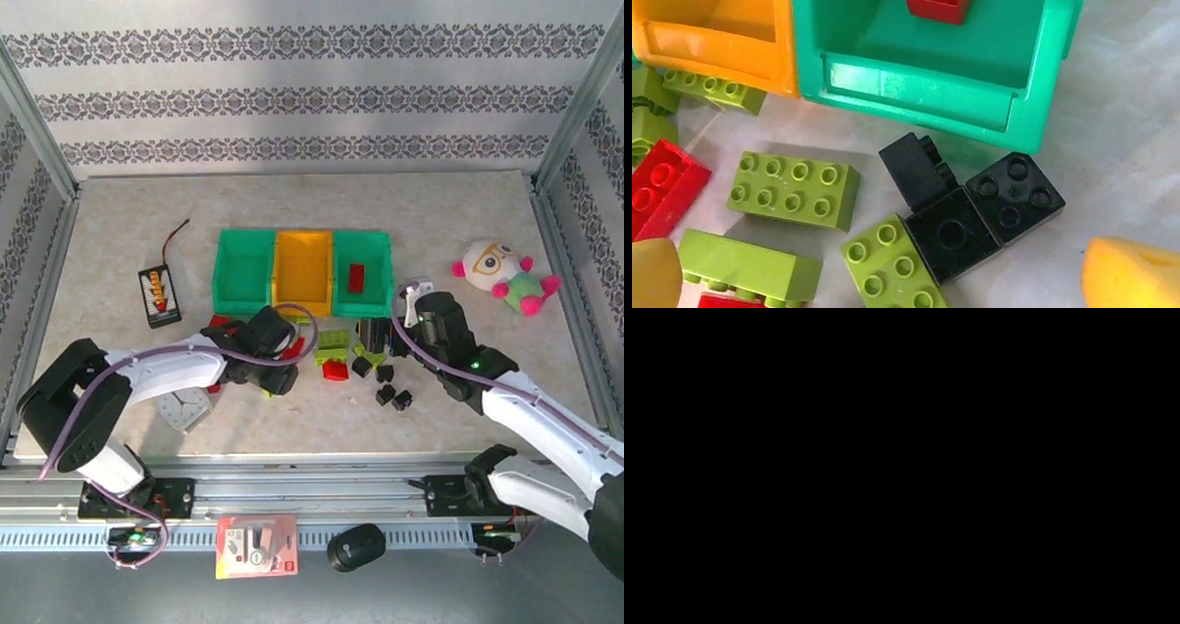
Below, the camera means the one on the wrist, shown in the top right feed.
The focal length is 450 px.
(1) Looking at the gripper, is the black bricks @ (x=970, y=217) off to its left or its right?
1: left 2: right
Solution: 2
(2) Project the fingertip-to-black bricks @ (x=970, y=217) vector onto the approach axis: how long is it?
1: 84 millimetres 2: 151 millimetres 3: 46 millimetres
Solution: 1
